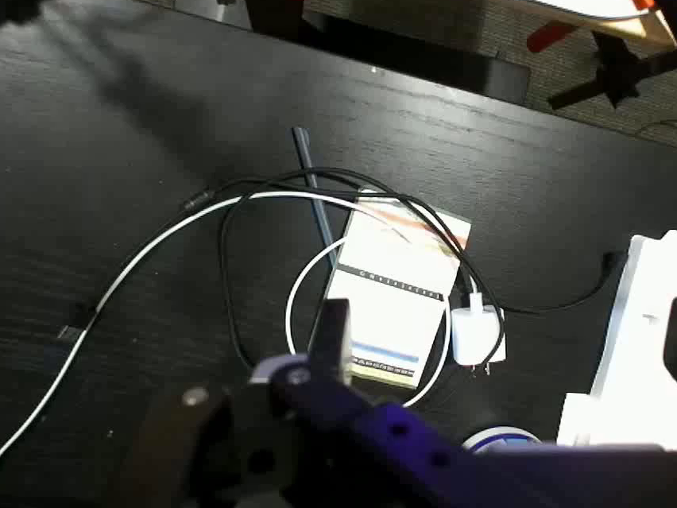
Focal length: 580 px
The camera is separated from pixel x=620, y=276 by 0.506 meters.
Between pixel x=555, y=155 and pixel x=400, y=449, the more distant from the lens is pixel x=555, y=155.
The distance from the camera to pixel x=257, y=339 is 0.482 meters.
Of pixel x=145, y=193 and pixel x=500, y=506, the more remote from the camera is pixel x=145, y=193.
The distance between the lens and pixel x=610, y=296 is 0.507 meters.
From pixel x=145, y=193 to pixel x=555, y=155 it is 0.334 meters.
